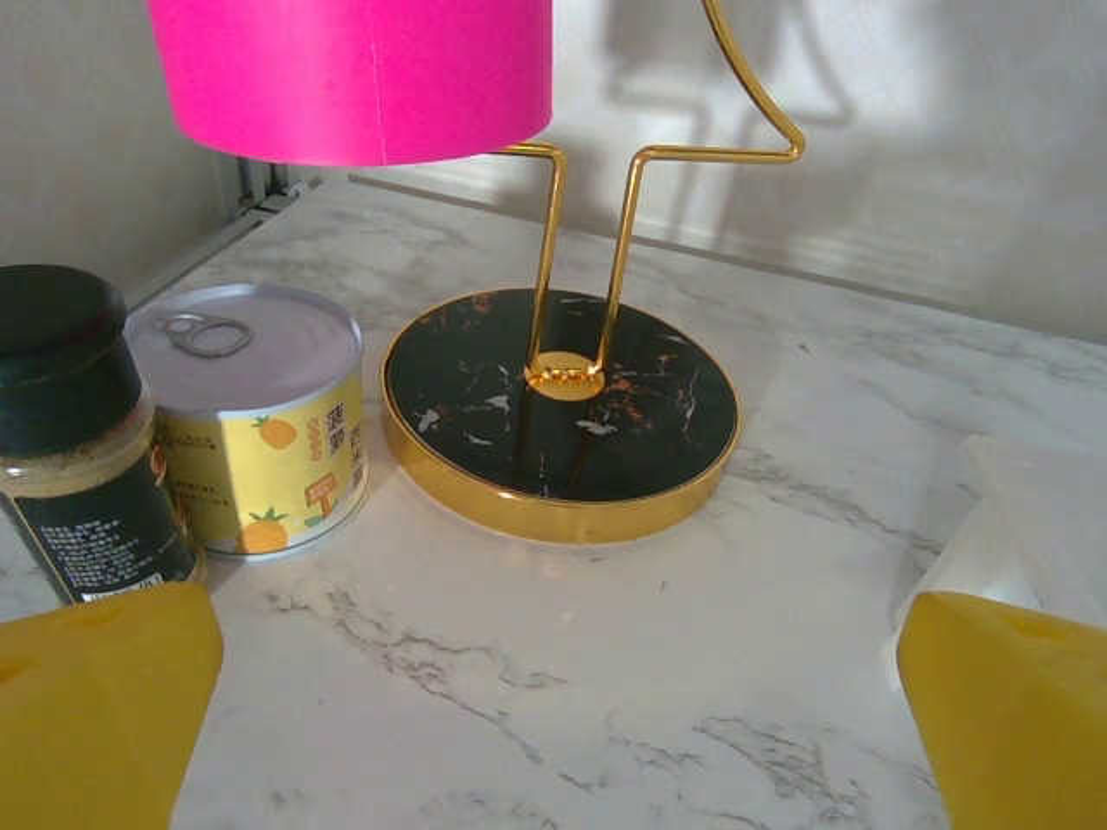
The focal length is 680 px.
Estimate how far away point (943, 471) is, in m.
0.312
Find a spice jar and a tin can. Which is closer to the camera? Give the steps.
Spice jar: at (78, 433), depth ≈ 14.9 cm
Tin can: at (258, 415), depth ≈ 19.3 cm
Compare the depths: 14.9 < 19.3
Closer: spice jar
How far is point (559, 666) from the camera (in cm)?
21.0
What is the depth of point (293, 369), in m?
0.211
